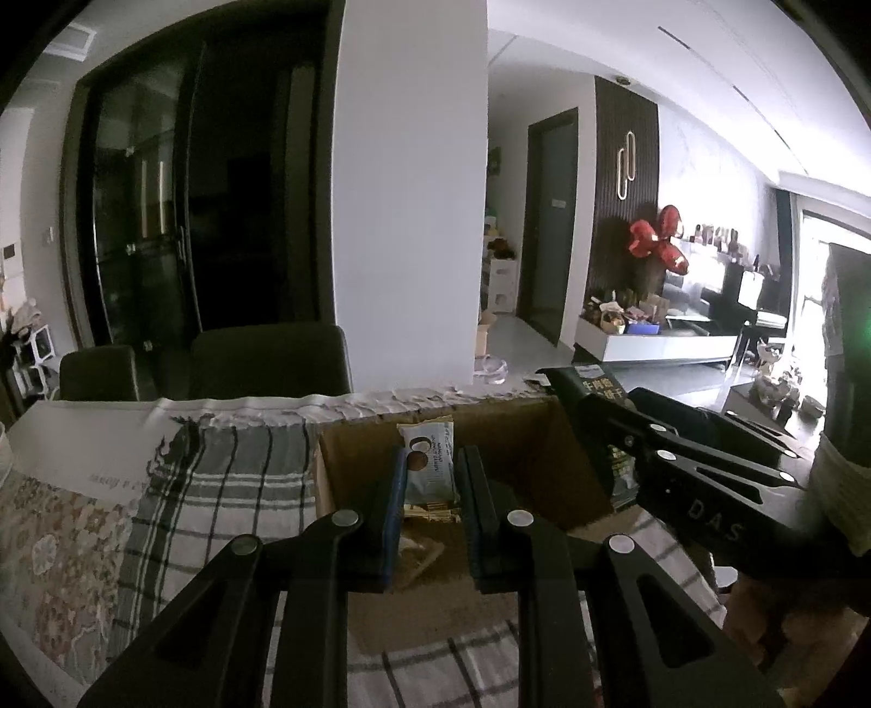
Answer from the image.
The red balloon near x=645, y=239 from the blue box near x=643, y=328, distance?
It comes to 67.7 centimeters.
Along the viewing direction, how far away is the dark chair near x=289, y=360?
It's 62.2 centimeters away.
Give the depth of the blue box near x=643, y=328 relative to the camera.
Depth: 201.1 centimeters.
